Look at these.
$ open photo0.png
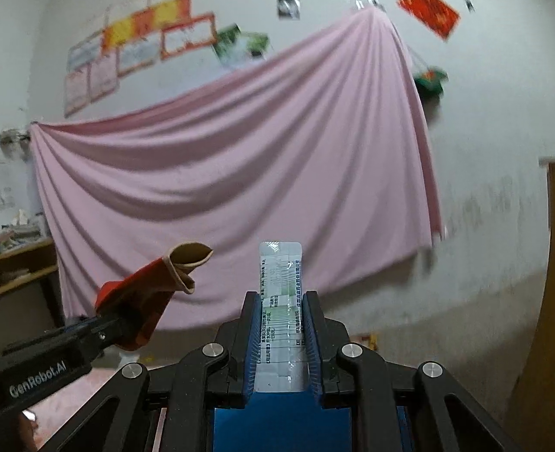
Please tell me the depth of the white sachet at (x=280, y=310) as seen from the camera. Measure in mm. 124 millimeters
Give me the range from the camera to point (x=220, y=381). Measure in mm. 70 millimeters
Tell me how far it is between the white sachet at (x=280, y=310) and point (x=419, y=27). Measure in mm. 1479 millimeters
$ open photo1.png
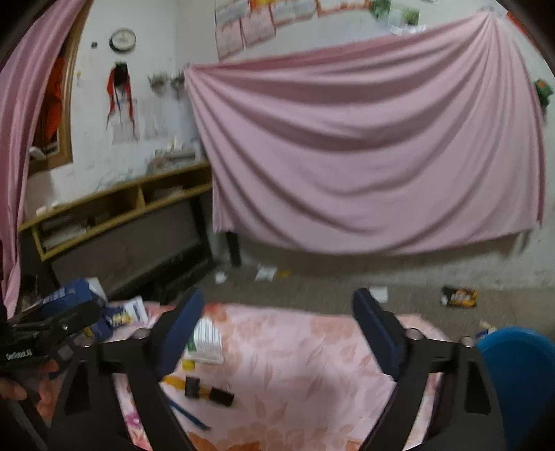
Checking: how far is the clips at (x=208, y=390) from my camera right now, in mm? 170 millimeters
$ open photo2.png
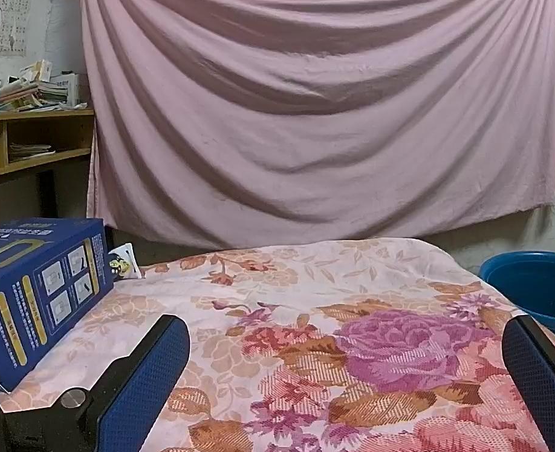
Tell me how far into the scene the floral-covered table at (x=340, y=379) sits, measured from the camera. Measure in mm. 214 millimeters
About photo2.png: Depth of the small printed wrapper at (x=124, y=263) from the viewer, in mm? 397 millimeters
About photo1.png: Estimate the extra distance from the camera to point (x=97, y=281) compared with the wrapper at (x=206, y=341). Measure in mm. 57 millimeters
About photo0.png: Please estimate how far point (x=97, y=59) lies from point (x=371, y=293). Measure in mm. 1813 millimeters
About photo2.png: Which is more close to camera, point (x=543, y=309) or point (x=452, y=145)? Point (x=543, y=309)
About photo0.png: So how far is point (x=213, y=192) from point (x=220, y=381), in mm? 967 millimeters
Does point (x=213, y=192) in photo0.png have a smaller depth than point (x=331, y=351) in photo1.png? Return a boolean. False
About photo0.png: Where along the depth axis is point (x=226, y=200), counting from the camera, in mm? 1007 millimeters
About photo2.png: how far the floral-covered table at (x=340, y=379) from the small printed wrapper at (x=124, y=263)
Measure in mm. 285 millimeters
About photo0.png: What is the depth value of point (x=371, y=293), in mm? 1075 millimeters
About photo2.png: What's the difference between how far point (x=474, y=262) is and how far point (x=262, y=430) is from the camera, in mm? 1136 millimeters
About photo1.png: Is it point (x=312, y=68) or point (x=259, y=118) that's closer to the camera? Point (x=312, y=68)
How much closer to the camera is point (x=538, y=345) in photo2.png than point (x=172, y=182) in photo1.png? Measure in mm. 970 millimeters
